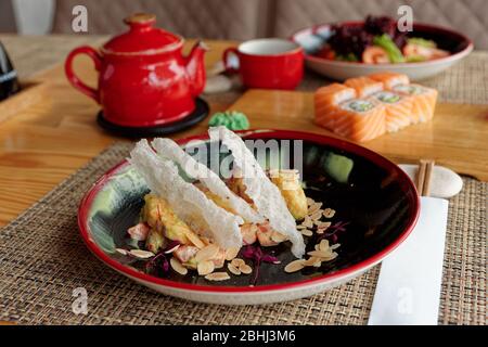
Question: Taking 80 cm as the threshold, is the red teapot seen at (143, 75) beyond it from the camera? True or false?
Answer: True

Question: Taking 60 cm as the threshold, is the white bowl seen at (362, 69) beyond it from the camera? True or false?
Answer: True

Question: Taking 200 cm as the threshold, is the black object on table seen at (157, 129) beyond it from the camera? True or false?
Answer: False

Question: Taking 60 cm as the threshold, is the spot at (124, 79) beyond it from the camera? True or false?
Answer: True

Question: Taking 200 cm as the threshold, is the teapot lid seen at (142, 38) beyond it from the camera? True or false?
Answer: False

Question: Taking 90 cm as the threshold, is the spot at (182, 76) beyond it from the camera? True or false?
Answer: True

